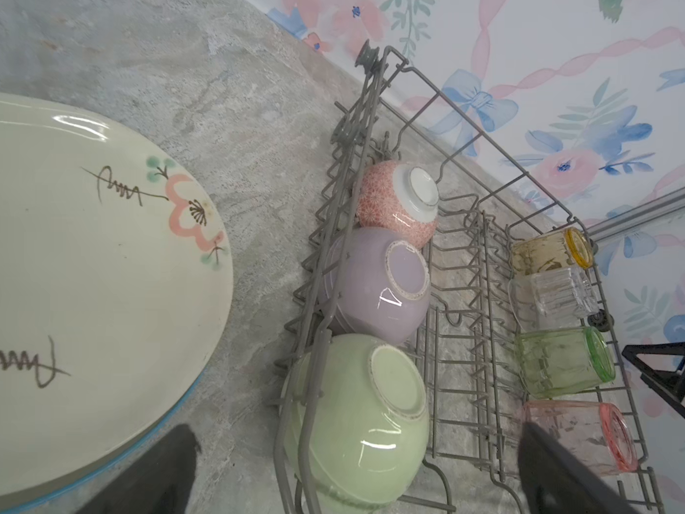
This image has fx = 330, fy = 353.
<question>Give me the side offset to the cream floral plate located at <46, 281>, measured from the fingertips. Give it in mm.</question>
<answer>171 to the left</answer>
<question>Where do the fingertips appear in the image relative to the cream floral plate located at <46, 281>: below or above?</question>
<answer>below</answer>
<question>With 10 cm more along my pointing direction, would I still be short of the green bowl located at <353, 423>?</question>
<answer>no</answer>
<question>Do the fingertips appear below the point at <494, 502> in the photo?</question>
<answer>no</answer>
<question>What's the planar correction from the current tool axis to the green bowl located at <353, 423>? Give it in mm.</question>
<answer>1 to the left and 87 down</answer>
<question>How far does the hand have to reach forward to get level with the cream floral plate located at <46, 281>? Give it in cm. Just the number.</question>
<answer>9.8</answer>
